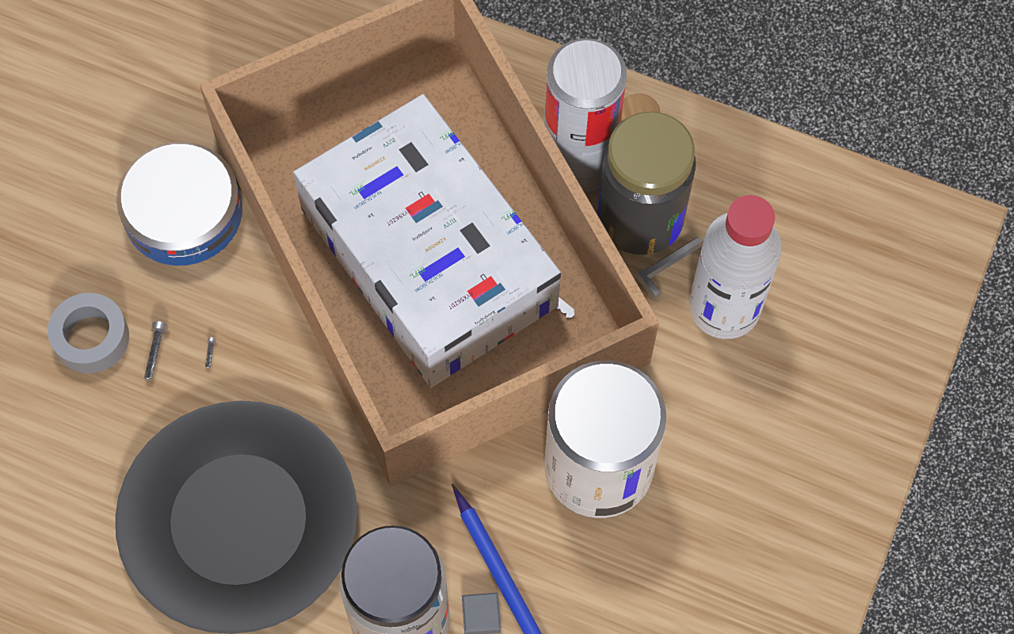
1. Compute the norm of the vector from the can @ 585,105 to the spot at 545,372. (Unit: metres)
0.18
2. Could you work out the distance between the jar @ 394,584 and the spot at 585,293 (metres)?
0.30
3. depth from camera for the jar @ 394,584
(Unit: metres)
1.09
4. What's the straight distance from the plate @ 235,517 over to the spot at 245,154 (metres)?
0.25
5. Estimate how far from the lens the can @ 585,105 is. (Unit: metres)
1.21
